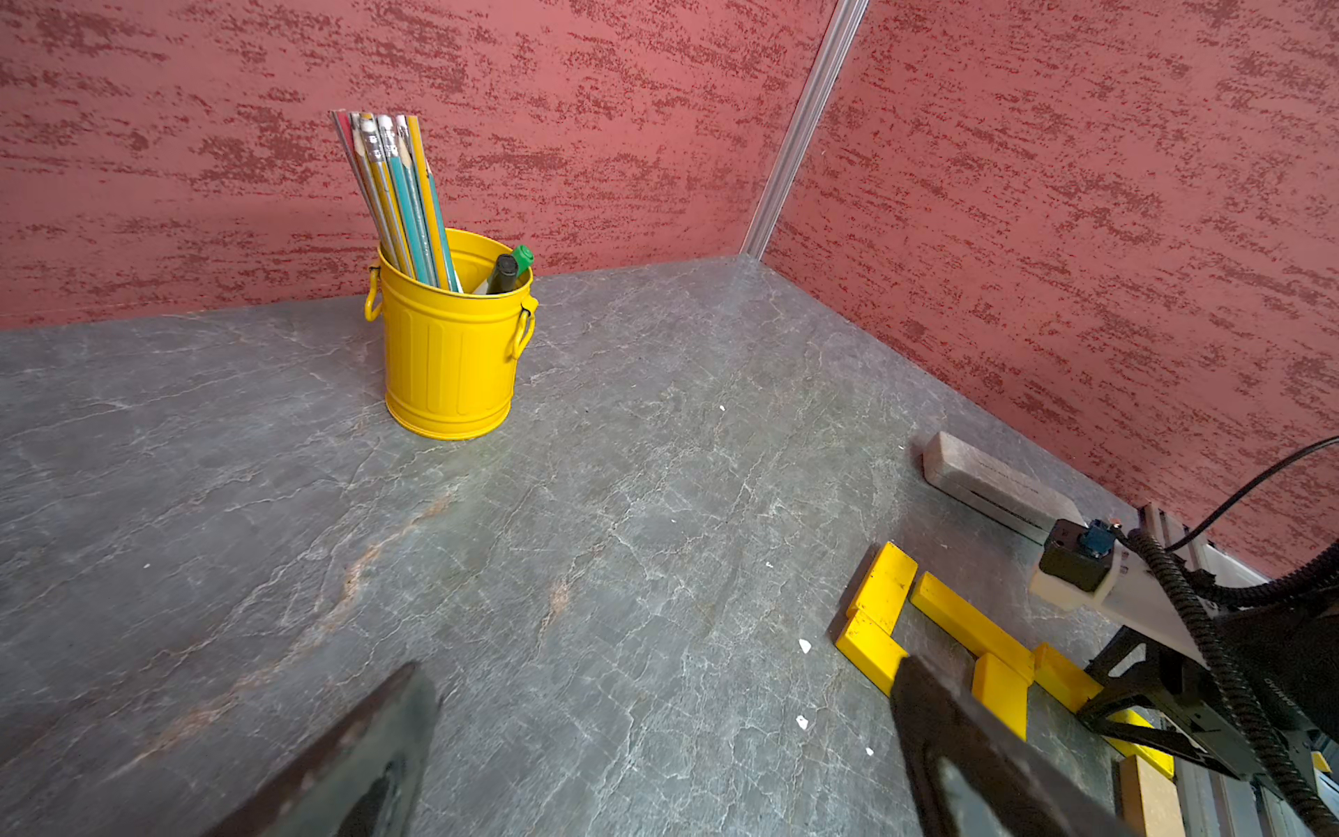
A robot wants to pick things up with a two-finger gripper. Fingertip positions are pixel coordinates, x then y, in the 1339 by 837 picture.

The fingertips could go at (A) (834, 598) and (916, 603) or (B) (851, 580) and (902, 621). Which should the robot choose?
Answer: B

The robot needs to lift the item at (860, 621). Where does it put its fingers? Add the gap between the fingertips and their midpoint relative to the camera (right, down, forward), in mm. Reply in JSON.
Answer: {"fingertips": [[844, 579], [905, 628]], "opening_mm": 53, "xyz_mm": [164, 139, 370]}

